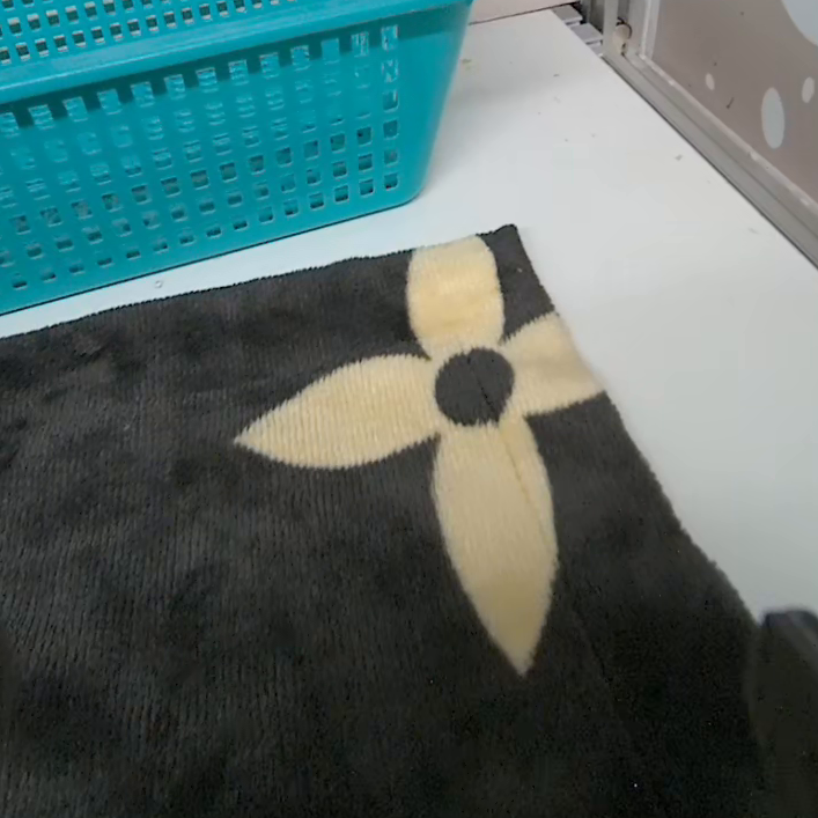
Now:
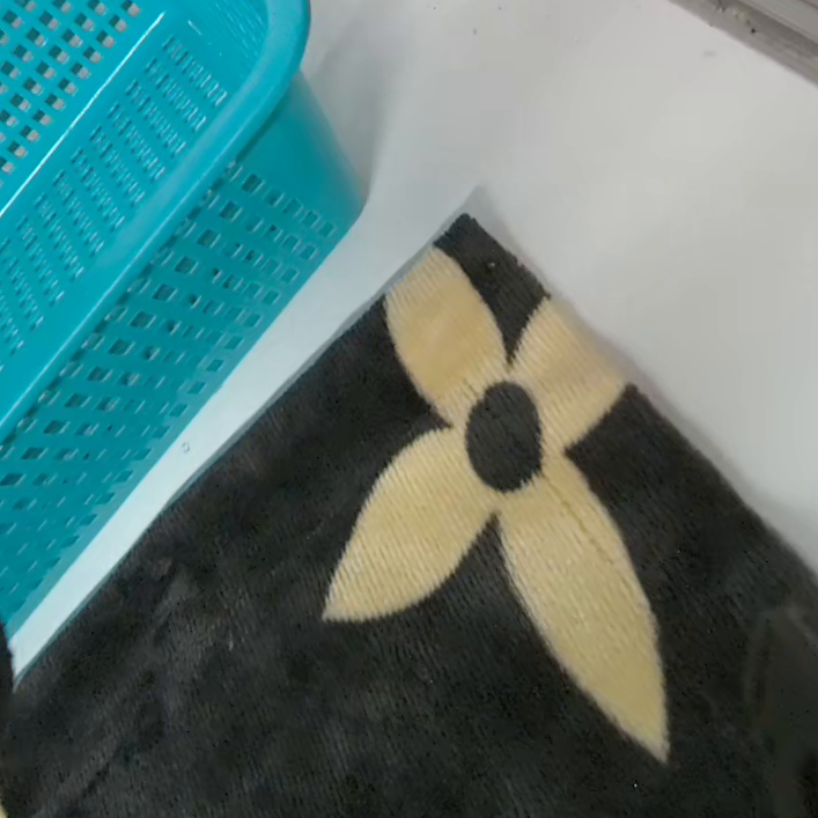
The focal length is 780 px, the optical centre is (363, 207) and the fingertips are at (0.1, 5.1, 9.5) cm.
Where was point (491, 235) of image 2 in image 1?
[525, 252]
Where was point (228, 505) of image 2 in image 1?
[185, 327]
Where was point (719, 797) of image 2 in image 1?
[565, 719]
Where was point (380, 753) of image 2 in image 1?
[233, 566]
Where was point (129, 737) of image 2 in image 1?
out of view
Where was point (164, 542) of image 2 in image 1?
[105, 329]
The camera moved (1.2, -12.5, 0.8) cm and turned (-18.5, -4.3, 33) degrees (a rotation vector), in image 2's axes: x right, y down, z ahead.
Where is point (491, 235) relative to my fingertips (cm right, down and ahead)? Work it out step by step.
In image 1: (525, 252)
Lens distortion: small
With the camera's turn undone = (525, 252) rotated by (18.5, 4.3, -33) degrees = (519, -115)
Disparity in y = -115 - 235 = -350 px
Pixels from centre = -115 - 207 = -322 px
Depth = (focal length × move down - pixels from centre × move ahead) / disparity = (780 × (-12.5) - (-322) × 0.8) / (-350) = (-9750 - (-257.6)) / (-350) = -9492.4 / (-350) = 27.1 cm
Right of the camera = (x - centre x) × depth / focal length = (491 - 363) × 27.1 / 780 = 4.4 cm
Down from the camera = (y - centre y) × depth / focal length = (235 - 207) × 27.1 / 780 = 1.0 cm
From the fingertips = (right, down, depth) - fingertips = (4.4, 1.0, 27.1) - (0.1, 5.1, 9.5) = (4.3, -4.1, 17.6) cm
Between the fingers? no
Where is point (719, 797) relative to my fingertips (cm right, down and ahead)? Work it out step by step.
In image 1: (565, 719)
Lens distortion: small
With the camera's turn undone = (565, 719) rotated by (18.5, 4.3, -33) degrees = (761, 252)
Disparity in y = 252 - 797 = -545 px
Pixels from centre = 252 - 207 = 45 px
Depth = (focal length × move down - pixels from centre × move ahead) / disparity = (780 × (-12.5) - 45 × 0.8) / (-545) = (-9750 - 36) / (-545) = -9786 / (-545) = 18.0 cm
Right of the camera ≈ 8.2 cm
Down from the camera ≈ 12.7 cm
From the fingertips = (right, down, depth) - fingertips = (8.2, 12.7, 18.0) - (0.1, 5.1, 9.5) = (8.1, 7.6, 8.5) cm
Between the fingers? no
